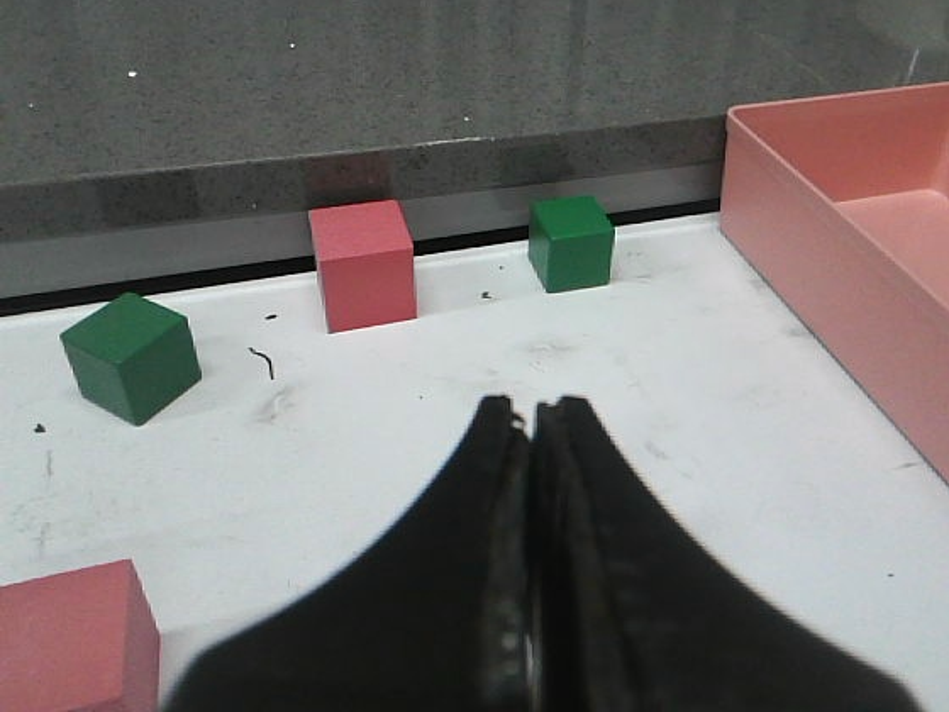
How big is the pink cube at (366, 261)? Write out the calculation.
True size ≈ 8.3 cm
Edges: (357, 204), (376, 325)
Size in pixels = √((376 - 357)² + (325 - 204)²) = 122 px
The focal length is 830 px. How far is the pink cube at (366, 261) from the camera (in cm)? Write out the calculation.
Distance from the camera = focal length · true size / size in pixels = 830 · 8.3 / 122 = 56.5 cm
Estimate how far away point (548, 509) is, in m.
0.107
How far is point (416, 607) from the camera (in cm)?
6.7
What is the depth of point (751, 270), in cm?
63.0
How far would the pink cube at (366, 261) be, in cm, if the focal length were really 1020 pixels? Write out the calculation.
Distance from the camera = focal length · true size / size in pixels = 1020 · 8.3 / 122 = 69.4 cm
